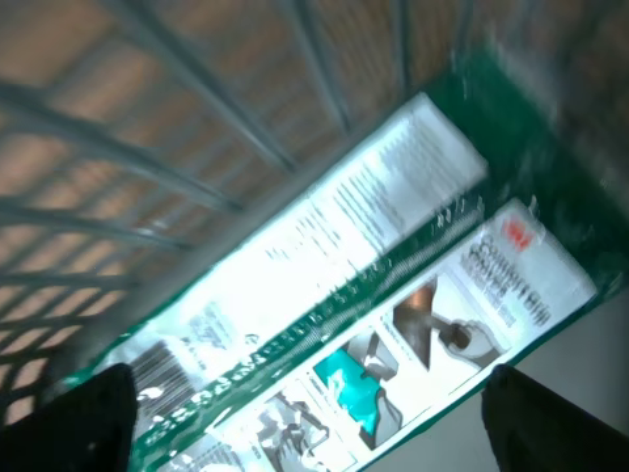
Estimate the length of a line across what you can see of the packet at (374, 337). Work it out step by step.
Physical size ≈ 13.1 cm
Endpoints: (278, 215), (438, 417)
Size in pixels = √((438 − 278)² + (417 − 215)²) = 258 px
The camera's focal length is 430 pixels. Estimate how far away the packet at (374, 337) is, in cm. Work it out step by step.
Depth = focal length × physical size / size in pixels = 430 × 13.1 / 258 = 21.8 cm
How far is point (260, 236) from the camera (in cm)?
23.3
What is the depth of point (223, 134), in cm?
15.9
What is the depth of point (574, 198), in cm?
20.8
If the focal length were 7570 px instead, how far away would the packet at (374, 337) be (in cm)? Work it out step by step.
Depth = focal length × physical size / size in pixels = 7570 × 13.1 / 258 = 384.4 cm
